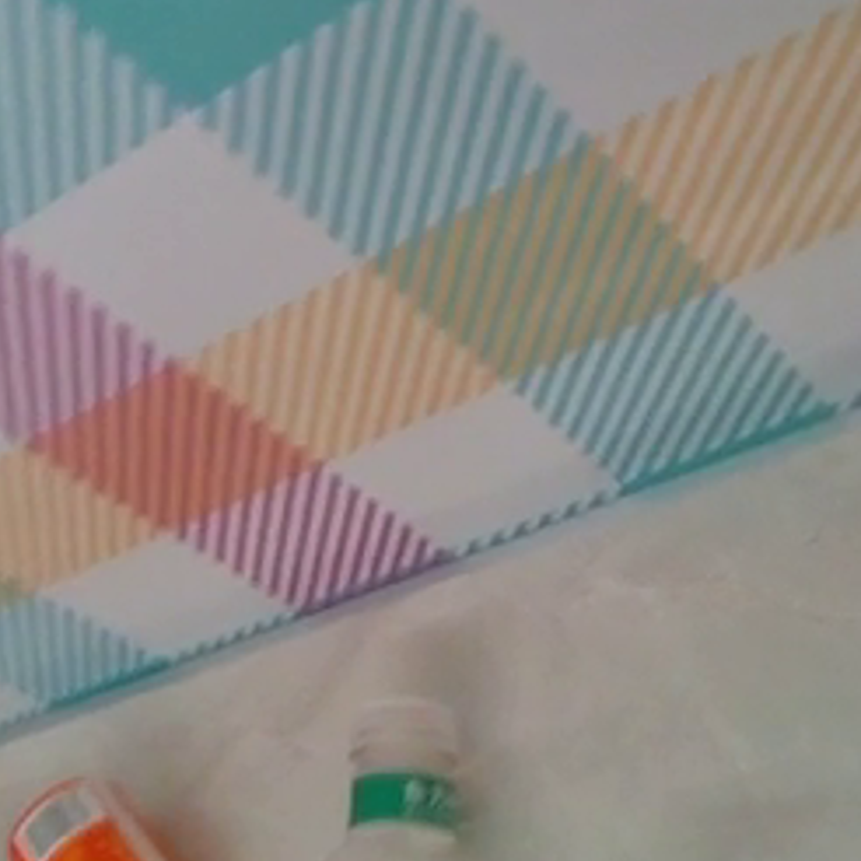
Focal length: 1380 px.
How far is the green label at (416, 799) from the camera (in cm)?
49.9
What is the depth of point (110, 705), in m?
0.719
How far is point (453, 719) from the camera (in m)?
0.526
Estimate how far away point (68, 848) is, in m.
0.576
